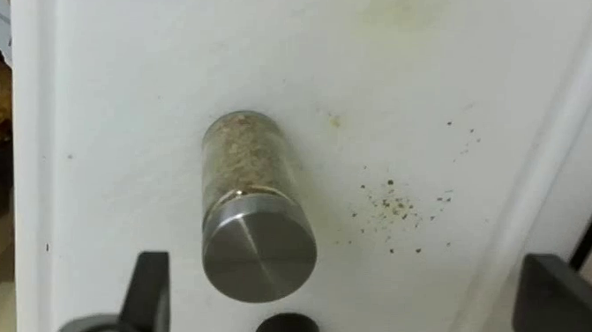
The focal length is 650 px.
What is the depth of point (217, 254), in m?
0.246
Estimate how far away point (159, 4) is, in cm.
29.2
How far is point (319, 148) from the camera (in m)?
0.332
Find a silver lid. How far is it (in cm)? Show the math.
Pixel: (259, 244)
Endpoints: (203, 248), (316, 248)
Apparent span = 316 - 203 = 113 px
Real span: about 4.3 cm
Distance from the camera = focal length * real span / apparent span = 650 * 4.3 / 113 = 24.7 cm
